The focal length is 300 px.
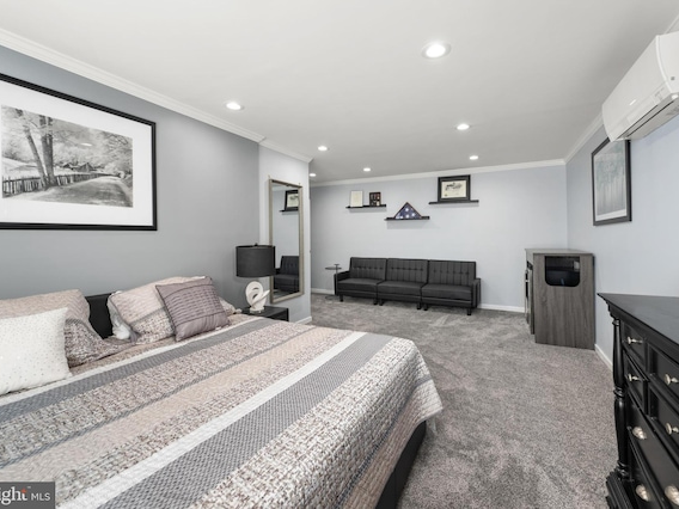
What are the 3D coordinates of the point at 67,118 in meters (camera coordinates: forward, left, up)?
(2.21, 1.88, 0.94)

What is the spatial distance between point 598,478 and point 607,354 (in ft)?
6.19

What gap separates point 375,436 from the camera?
1.28 m

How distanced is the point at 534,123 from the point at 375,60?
2189 mm

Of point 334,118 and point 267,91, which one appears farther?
point 334,118

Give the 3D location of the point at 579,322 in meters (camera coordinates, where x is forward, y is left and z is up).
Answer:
(3.38, -2.79, -0.78)

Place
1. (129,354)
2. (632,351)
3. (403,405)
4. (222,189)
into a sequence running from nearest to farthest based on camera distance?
1. (632,351)
2. (403,405)
3. (129,354)
4. (222,189)

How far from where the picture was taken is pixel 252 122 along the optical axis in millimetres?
3293

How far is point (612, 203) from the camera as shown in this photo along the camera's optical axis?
2.74 metres

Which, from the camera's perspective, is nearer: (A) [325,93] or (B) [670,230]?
(B) [670,230]

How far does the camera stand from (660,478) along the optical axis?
929 millimetres

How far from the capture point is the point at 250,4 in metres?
1.65

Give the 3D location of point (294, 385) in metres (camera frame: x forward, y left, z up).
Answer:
(1.39, 0.20, -0.60)

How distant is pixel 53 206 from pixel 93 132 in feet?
2.03

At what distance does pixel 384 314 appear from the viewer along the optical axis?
5090 millimetres

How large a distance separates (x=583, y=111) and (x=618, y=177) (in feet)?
2.60

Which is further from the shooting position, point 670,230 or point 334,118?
point 334,118

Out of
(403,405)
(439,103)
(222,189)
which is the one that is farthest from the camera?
(222,189)

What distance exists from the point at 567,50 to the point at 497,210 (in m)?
3.64

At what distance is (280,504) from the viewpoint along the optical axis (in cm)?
78

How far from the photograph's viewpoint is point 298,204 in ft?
14.7

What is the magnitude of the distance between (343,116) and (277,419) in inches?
113

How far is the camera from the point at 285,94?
267cm
